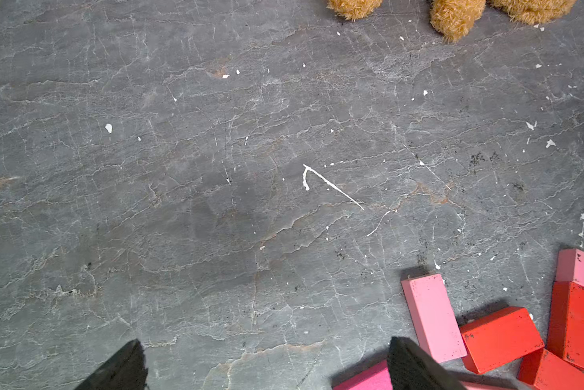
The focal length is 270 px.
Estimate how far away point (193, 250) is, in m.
0.24
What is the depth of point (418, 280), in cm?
21.7
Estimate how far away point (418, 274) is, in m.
0.23
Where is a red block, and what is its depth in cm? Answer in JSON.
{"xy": [501, 336], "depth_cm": 20.8}
